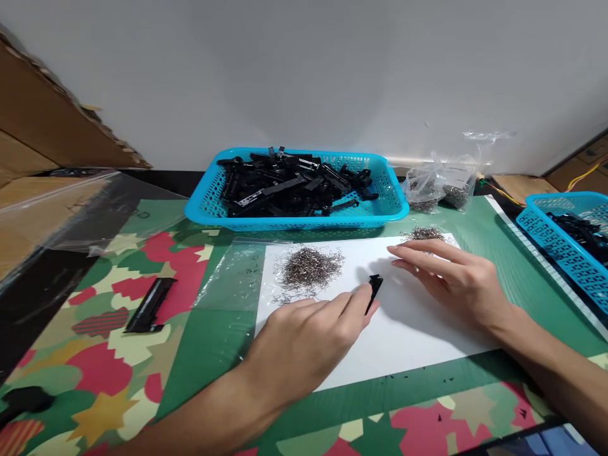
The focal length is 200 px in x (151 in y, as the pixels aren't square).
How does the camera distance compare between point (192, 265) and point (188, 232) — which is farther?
point (188, 232)

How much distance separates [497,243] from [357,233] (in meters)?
0.249

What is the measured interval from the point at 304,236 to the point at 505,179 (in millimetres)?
513

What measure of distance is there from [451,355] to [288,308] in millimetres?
198

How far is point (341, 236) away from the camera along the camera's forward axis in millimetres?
316

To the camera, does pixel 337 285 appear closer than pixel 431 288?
No

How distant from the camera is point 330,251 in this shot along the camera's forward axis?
0.296 meters

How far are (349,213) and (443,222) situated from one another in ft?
0.573

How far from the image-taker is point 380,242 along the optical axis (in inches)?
11.65

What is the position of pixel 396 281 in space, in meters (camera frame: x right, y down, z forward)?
(0.122, 0.097, 0.253)

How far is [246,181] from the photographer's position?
0.340 metres

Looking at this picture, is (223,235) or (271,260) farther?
(223,235)

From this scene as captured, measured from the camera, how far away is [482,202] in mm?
332

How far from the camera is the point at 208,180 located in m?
0.329

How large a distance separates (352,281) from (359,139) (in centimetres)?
33.4

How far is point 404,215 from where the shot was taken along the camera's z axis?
266 millimetres

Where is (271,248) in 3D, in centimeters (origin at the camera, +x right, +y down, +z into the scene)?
(-4.0, 3.7, 31.0)

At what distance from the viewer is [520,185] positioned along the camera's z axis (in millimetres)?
353

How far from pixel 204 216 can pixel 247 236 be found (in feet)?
0.203

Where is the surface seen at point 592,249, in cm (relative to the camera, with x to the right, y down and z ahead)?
(45.2, 4.8, 19.8)

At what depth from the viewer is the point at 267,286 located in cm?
27.5
